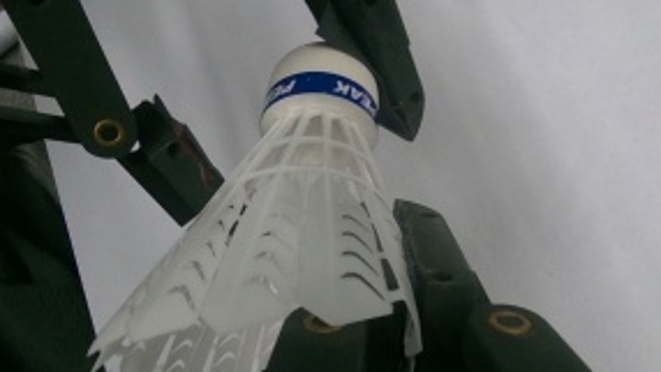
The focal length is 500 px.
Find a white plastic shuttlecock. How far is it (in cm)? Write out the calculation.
Pixel: (290, 246)
Opposite edges: (211, 203), (381, 316)
Apparent size = sqrt((381 - 211)^2 + (316 - 203)^2) = 204 px
Physical size: about 3.2 cm
Depth = focal length * physical size / apparent size = 500 * 3.2 / 204 = 7.8 cm
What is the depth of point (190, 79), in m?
0.204
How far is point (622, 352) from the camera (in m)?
0.170
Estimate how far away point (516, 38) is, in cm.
20.6
